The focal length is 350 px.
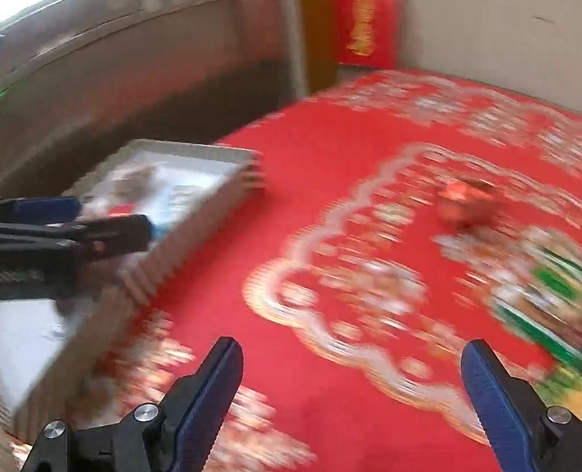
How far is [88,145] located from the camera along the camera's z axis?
1.662ft

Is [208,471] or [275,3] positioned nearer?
[208,471]

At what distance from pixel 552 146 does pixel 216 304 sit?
43.2 cm

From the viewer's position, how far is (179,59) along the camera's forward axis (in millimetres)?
561

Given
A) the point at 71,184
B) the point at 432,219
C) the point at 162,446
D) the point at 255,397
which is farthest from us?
the point at 71,184

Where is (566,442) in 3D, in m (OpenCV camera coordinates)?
(0.059, 0.046, 0.048)

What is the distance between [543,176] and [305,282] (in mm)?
281

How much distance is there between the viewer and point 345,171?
1.145 feet

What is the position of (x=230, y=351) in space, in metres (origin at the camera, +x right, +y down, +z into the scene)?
(-0.020, 0.036, 0.107)

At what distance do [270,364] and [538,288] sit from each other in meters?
0.18

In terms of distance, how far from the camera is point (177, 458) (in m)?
0.06

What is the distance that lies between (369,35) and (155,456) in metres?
0.77

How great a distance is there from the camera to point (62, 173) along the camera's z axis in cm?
48.8

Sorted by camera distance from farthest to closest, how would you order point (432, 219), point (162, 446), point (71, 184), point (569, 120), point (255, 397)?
1. point (71, 184)
2. point (569, 120)
3. point (432, 219)
4. point (255, 397)
5. point (162, 446)

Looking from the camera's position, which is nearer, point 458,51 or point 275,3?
point 458,51

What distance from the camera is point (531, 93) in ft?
1.58

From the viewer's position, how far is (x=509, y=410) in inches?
2.58

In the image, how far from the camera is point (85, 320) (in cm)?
20.6

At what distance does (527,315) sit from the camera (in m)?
0.18

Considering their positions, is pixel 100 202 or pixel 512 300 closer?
pixel 512 300

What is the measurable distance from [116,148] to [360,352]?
546 mm

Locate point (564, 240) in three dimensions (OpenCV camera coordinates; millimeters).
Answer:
(230, 0, 230)

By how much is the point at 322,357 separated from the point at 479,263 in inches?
5.34
